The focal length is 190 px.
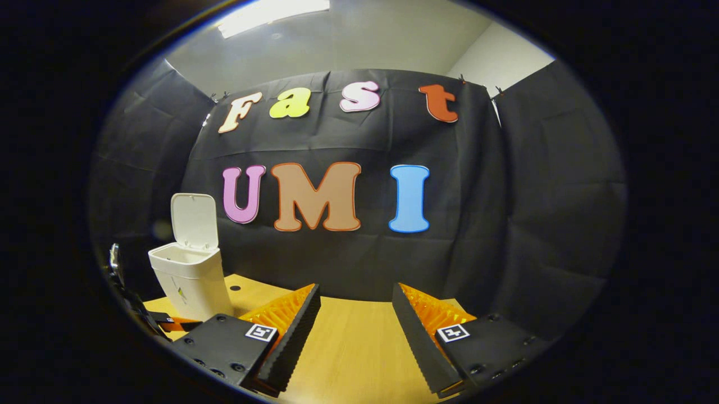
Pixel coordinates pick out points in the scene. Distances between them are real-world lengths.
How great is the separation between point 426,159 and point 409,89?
41.8 cm

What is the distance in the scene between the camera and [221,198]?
74.0cm

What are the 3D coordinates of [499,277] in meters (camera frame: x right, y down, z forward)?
(0.636, 0.289, 0.591)

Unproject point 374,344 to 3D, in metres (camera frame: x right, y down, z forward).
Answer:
(0.057, 0.412, 0.416)

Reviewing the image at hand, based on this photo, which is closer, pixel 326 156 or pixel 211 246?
pixel 211 246

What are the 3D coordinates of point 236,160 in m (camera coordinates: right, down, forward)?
(-0.588, -0.330, 0.732)

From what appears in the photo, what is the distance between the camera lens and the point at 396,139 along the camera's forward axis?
2.093 feet

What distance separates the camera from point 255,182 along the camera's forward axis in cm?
71.4

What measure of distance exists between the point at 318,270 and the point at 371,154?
0.552 m

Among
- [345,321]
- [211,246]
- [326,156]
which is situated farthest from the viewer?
[326,156]

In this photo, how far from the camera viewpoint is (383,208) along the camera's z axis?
2.165 ft

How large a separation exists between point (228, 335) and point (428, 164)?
73.5 cm

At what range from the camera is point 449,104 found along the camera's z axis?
0.617 meters

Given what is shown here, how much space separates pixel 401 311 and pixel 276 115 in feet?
3.259

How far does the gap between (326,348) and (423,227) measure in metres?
0.561

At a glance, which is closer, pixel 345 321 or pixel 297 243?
pixel 345 321

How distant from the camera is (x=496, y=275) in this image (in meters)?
0.612

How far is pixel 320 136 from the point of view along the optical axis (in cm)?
68.5

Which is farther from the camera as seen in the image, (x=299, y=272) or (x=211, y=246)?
(x=299, y=272)

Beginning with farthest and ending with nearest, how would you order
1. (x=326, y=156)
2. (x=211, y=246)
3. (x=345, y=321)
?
(x=326, y=156)
(x=345, y=321)
(x=211, y=246)

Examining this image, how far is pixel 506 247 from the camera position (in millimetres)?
585

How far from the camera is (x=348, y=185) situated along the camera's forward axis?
666 millimetres

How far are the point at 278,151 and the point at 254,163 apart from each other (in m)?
0.135
